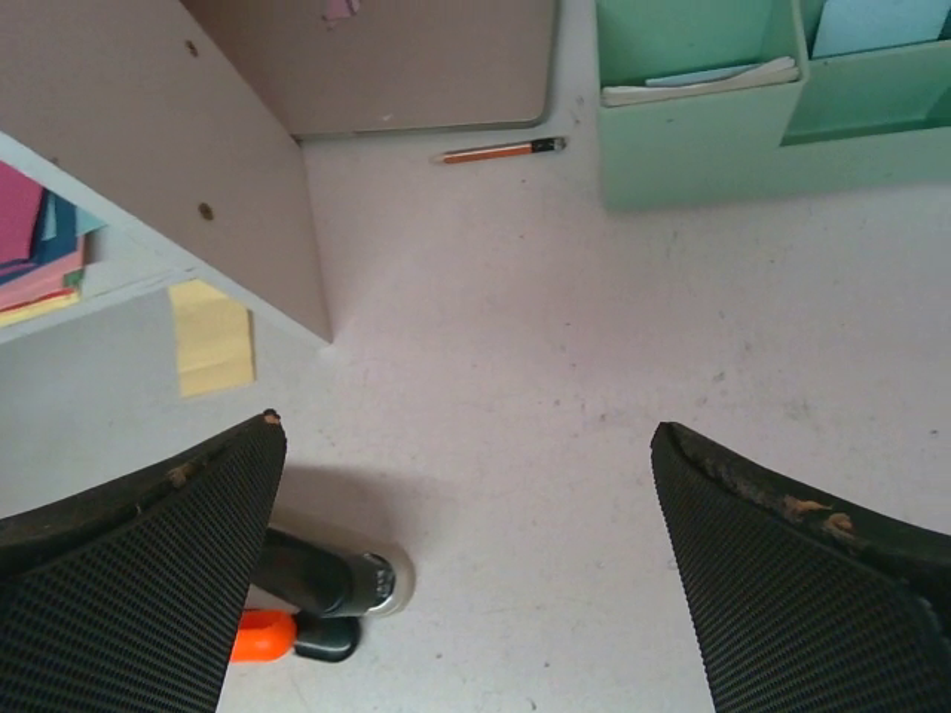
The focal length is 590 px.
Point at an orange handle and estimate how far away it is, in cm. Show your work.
Location: (265, 637)
Edge pixels: (263, 611), (263, 661)
Span in the image = 661 − 611 = 50 px
Real span ≈ 2.3 cm
Depth = focal length × real span / span in the image = 590 × 2.3 / 50 = 27.1 cm
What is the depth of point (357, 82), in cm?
39.5
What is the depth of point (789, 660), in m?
0.09
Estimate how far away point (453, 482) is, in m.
0.32
